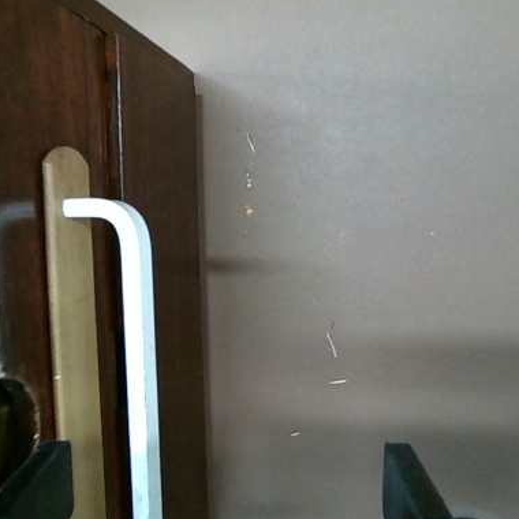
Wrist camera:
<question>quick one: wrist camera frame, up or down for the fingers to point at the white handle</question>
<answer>up</answer>
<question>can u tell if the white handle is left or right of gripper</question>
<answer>left</answer>
